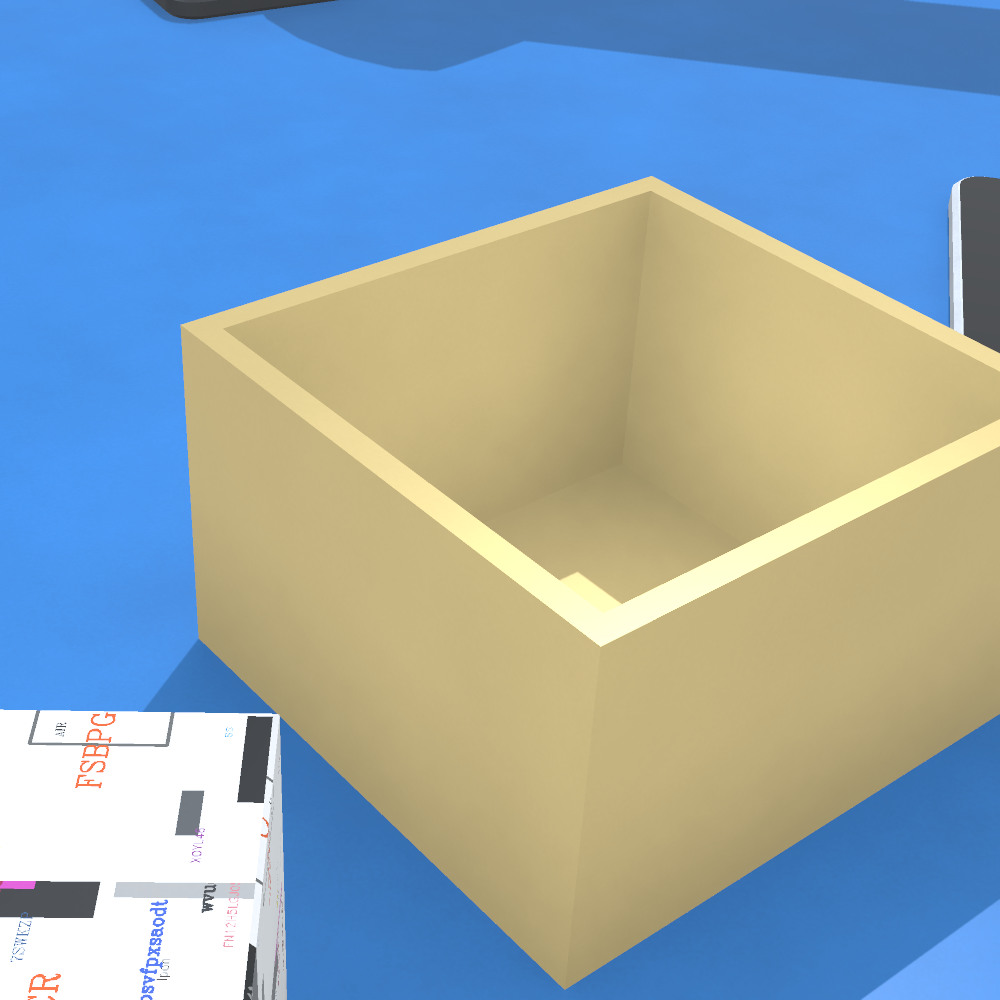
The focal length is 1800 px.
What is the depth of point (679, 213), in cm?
35.8
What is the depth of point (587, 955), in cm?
27.9
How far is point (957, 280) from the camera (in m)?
0.472
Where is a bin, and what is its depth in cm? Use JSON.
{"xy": [620, 475], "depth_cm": 39.5}
